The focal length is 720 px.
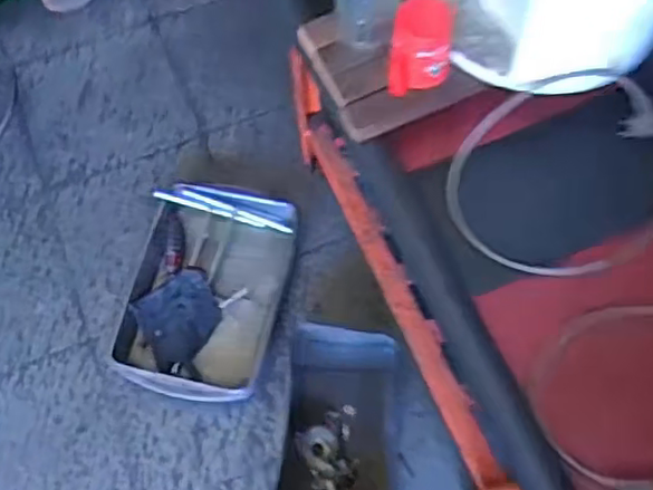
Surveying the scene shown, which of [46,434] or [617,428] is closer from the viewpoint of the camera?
[617,428]

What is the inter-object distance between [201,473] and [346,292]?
1.193 feet

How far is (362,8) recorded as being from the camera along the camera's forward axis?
33.21 inches

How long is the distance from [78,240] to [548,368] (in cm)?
82.9

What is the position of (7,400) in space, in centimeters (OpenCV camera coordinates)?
(-51.0, 24.8, 113.7)

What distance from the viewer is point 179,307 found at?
1161mm

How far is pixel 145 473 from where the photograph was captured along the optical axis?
3.558 feet

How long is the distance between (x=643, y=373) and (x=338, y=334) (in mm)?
475

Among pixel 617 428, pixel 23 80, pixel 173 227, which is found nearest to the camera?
pixel 617 428

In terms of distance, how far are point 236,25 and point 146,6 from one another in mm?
196

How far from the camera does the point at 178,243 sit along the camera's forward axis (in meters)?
1.21

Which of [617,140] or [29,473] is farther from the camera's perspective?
[29,473]

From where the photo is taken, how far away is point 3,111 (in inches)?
53.10

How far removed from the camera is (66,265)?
4.037 feet

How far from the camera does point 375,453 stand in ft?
3.52

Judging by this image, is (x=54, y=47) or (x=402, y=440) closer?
(x=402, y=440)

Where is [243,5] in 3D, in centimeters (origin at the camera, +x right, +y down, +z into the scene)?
(-16.5, -47.7, 143.1)

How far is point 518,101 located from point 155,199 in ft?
2.08

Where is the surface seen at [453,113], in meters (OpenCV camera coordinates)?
(0.155, -0.161, 0.879)

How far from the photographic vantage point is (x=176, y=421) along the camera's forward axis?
3.647 ft

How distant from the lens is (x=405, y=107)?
0.87 m

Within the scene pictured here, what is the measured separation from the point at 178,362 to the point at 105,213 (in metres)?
0.32

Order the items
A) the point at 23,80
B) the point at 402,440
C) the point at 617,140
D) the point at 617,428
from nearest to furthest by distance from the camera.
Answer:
1. the point at 617,428
2. the point at 617,140
3. the point at 402,440
4. the point at 23,80
